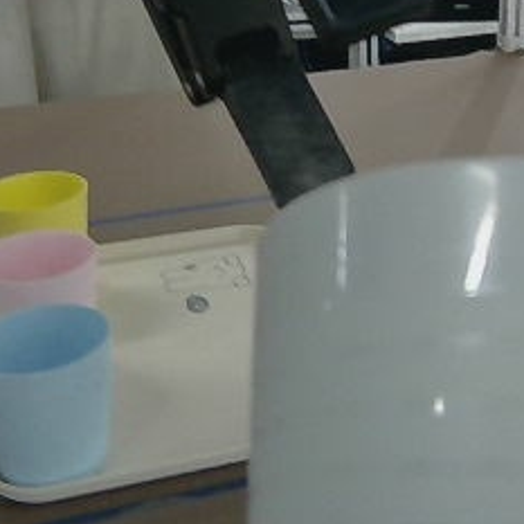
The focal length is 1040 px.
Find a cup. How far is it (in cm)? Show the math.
Position in the image: (66, 441)
Endpoints: (37, 306), (37, 484)
Size in the image = 484 - 306 = 178 px
Real size ~ 9.7 cm
Distance from the camera = focal length * real size / size in the image = 1040 * 9.7 / 178 = 56.7 cm
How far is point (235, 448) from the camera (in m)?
0.598
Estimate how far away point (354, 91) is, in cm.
128.7
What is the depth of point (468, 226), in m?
0.127
